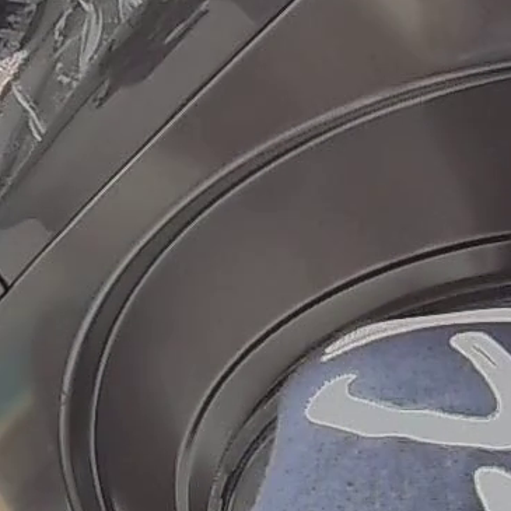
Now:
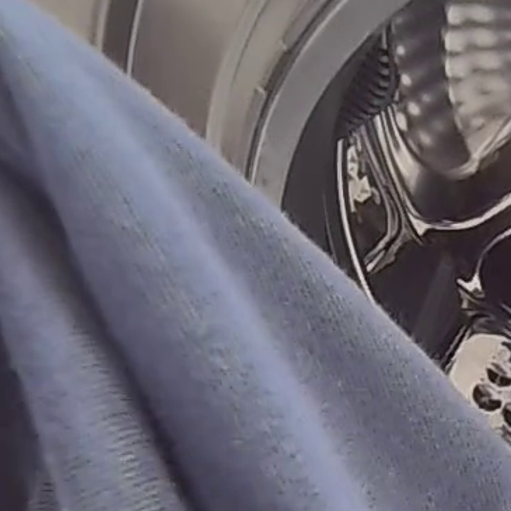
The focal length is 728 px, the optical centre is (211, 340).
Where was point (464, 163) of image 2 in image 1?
hidden
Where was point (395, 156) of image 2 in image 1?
hidden
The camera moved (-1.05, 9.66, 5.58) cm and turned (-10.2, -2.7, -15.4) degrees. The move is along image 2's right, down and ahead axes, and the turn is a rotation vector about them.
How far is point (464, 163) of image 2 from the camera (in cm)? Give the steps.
In image 1: hidden, so can't triangulate
Estimated depth ≈ 52.9 cm
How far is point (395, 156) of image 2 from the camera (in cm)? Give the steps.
In image 1: hidden, so can't triangulate
Estimated depth ≈ 55.9 cm
